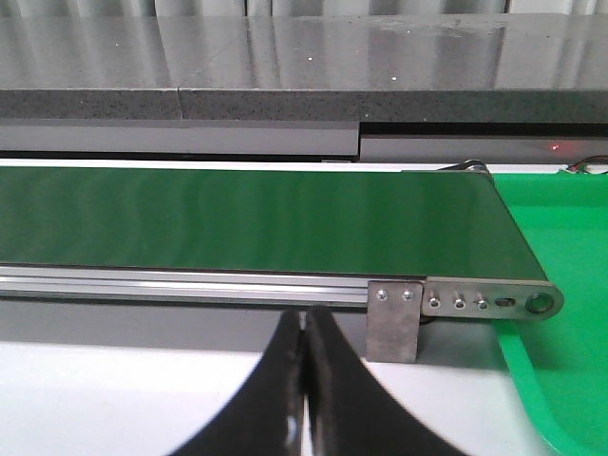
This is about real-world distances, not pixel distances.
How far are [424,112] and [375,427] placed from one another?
1.730ft

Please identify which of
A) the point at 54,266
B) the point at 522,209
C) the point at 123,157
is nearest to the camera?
the point at 54,266

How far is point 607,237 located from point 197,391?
0.388 metres

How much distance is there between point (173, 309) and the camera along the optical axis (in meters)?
0.375

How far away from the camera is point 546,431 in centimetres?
23.9

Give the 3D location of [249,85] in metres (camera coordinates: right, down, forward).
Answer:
(-0.063, -0.160, 0.574)

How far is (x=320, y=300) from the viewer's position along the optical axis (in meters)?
0.305

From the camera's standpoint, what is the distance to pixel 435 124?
588 mm

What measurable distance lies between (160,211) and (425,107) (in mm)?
337

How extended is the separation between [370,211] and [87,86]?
41.6cm

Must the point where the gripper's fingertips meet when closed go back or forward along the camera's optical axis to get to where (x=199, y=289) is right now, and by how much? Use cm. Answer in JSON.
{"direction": "forward", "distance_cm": 18.9}

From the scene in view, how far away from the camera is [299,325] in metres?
0.102

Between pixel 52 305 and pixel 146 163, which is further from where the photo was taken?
pixel 146 163

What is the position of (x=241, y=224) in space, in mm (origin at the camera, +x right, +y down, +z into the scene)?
(-44, 6, 346)

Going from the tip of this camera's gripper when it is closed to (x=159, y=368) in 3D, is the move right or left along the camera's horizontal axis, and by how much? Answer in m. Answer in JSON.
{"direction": "left", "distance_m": 0.100}

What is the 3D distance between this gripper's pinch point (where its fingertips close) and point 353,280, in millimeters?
180

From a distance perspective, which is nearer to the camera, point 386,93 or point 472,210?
point 472,210

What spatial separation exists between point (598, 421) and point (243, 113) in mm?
456

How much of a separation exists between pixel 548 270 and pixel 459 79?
0.279 m

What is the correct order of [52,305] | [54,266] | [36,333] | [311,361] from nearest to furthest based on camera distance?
[311,361], [54,266], [36,333], [52,305]

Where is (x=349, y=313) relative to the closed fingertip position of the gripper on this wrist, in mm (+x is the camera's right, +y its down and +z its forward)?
(31, 36, 213)

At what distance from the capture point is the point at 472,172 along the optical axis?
412 millimetres

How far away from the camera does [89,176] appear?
1.382 feet

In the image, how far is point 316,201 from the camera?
373 mm

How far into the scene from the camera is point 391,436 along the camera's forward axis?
6.4 cm

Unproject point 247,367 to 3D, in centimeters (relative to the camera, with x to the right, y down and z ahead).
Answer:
(-3.7, 10.3, 32.2)

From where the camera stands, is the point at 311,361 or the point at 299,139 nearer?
the point at 311,361
